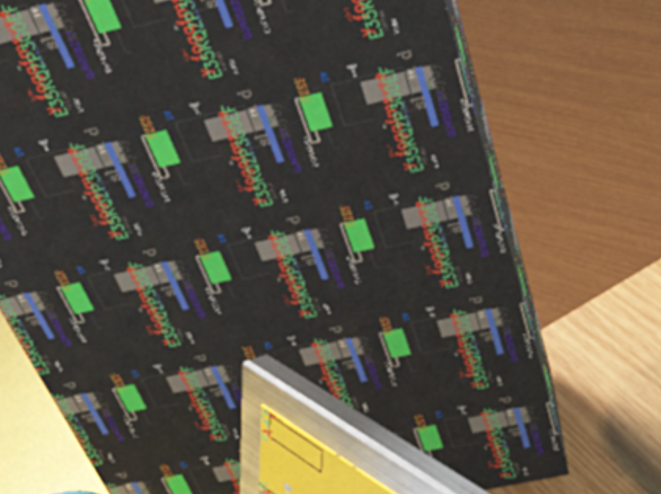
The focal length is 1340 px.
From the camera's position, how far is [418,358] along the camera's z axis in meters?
0.502

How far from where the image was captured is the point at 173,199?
45.7 centimetres

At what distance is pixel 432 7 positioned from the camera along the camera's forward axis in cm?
41.0

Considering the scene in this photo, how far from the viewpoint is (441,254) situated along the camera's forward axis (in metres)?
0.471

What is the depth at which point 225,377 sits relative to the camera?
0.509 meters

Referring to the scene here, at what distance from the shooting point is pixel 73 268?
476 mm

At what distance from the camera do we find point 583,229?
1668 millimetres
